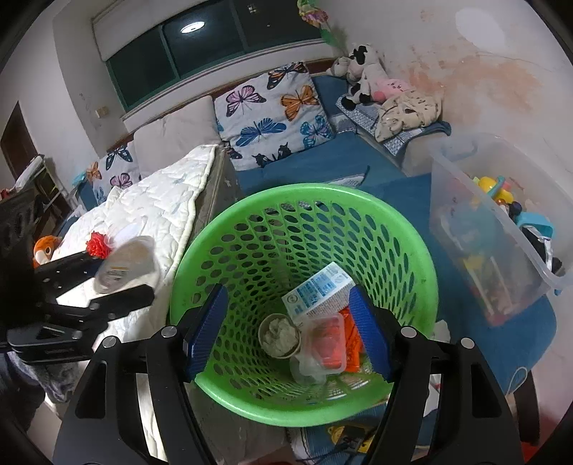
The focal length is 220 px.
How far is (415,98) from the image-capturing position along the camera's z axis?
660 millimetres

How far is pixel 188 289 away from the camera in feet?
0.740

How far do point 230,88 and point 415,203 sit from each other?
1.091 meters

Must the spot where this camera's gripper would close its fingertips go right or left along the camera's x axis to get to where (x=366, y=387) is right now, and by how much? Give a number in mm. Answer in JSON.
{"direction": "right", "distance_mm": 58}

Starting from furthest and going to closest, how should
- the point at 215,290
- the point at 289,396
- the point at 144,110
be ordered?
the point at 144,110
the point at 289,396
the point at 215,290

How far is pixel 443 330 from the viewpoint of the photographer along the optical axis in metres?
0.341

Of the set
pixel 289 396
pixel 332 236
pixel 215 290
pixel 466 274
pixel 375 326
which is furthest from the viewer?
pixel 466 274

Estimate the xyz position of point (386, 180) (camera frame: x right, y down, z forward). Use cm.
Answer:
(36.6, -18.8, 74.6)

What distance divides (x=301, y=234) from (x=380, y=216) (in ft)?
0.420

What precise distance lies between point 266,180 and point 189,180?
22.53 inches

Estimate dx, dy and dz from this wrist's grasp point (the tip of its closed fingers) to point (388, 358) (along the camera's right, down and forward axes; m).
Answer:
(0.035, 0.010, -0.065)

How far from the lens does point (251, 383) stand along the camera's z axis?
0.604 ft

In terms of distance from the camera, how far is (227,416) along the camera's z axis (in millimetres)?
184

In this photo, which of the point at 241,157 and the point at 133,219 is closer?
the point at 133,219

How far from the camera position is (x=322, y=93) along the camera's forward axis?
106.4 centimetres

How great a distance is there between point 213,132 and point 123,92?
1593 mm

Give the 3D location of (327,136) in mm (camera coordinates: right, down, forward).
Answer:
(216, -510, 1111)

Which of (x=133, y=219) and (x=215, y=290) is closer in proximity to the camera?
(x=215, y=290)

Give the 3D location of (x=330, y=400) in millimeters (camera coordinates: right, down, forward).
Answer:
(34, 134, 134)

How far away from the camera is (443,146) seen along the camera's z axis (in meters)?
0.426

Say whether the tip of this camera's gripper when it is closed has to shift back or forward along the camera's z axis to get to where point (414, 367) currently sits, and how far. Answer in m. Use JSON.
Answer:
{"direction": "back", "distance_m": 0.076}

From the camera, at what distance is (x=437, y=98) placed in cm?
59.2

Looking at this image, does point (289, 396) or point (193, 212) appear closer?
point (289, 396)

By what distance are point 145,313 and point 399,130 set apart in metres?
0.850

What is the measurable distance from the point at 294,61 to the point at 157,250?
1914 millimetres

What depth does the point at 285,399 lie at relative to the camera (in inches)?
6.34

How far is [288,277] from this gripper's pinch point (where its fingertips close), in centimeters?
26.9
